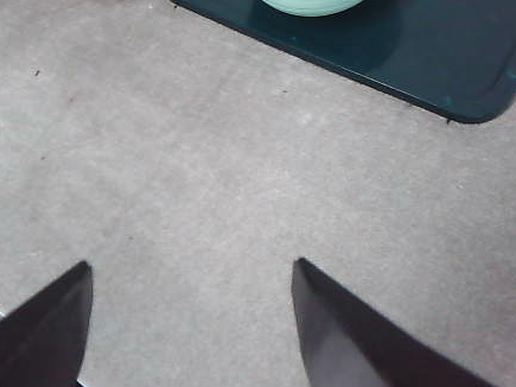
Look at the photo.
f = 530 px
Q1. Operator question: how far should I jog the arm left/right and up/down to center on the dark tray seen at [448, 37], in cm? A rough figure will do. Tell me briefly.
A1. It needs 17 centimeters to the right and 1 centimeter up.

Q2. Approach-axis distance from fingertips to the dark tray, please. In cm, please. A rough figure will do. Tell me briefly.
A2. It's 25 centimeters.

